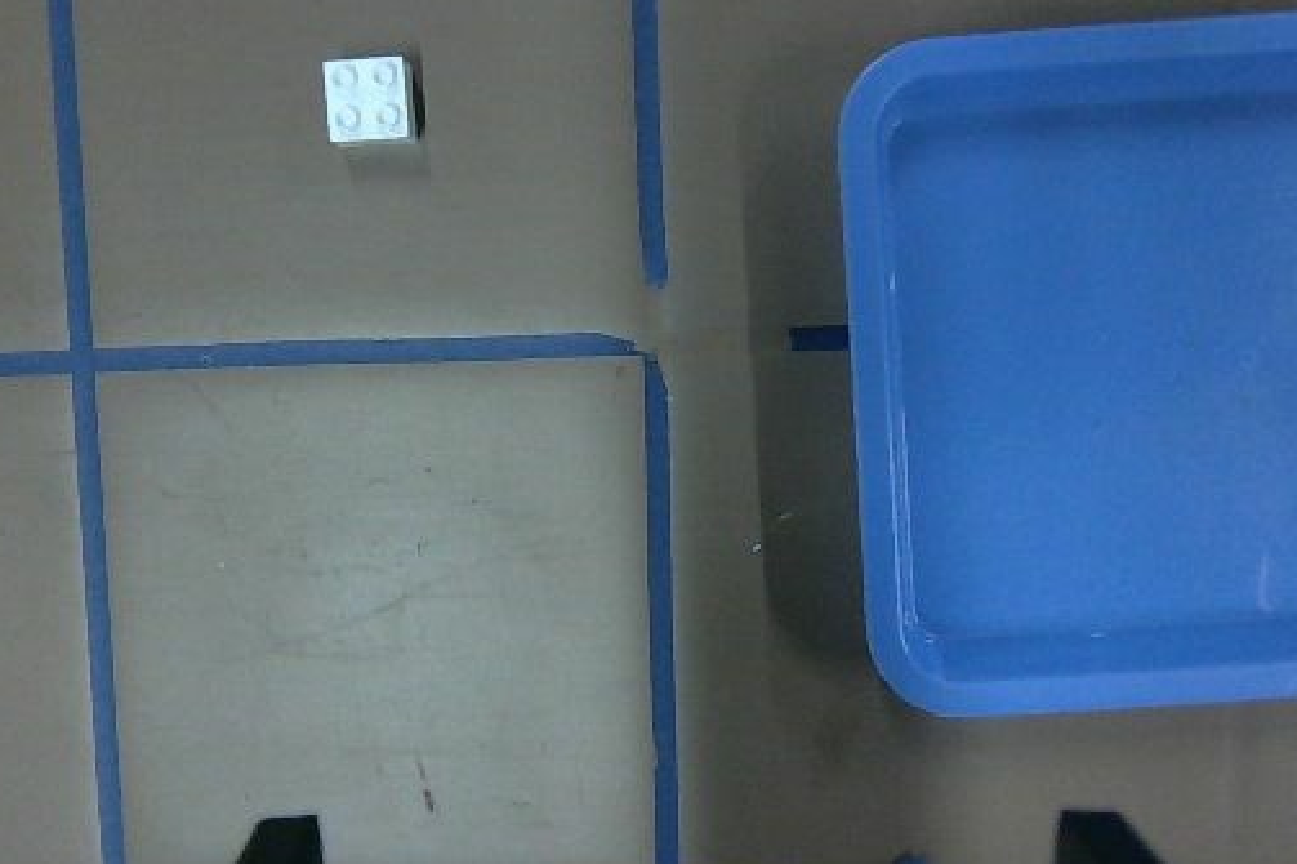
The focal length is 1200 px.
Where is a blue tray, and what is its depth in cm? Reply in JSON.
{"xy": [1138, 238], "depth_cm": 49.0}
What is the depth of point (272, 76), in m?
0.496
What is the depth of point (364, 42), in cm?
49.4
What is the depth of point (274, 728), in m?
0.518
